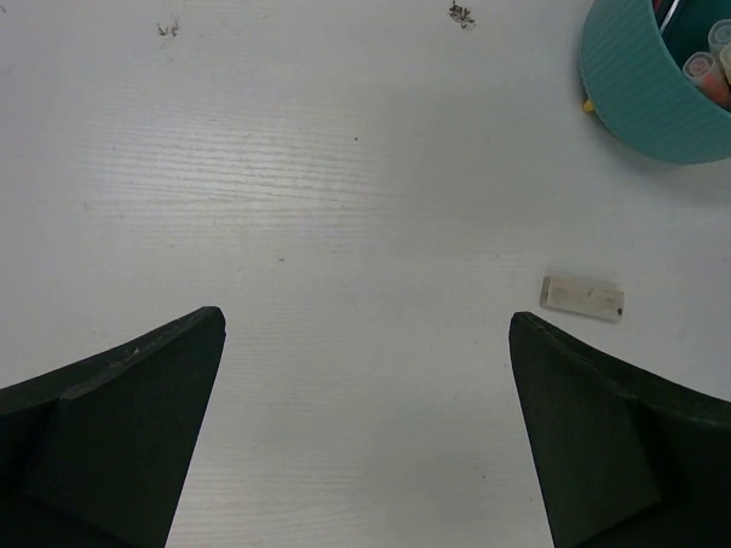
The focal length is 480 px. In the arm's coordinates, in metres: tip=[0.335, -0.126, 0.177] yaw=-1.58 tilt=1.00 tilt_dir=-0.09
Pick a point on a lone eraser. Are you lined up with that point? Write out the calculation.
Lone eraser: at (580, 298)
Where the gripper would land if it went straight down: (341, 318)
Gap right in the image ≈ 0.157 m
Gap up in the image ≈ 0.013 m
Image right, in the arm's axes = (cos(yaw), sin(yaw)) = (cos(-1.58), sin(-1.58)) = (-0.009, -1.000)
Image up, in the arm's axes = (-sin(yaw), cos(yaw)) = (1.000, -0.009)
Move = gap right × image right + gap up × image up = 0.157 × (-0.009, -1.000) + 0.013 × (1.000, -0.009) = (0.012, -0.157) m
New position = tip + move = (0.335, -0.126) + (0.012, -0.157) = (0.347, -0.283) m
Distance to move = √(0.012² + (-0.157)²) = 0.157 m
Lined up (within 0.02 m)? 0.157 ≥ 0.02, so no
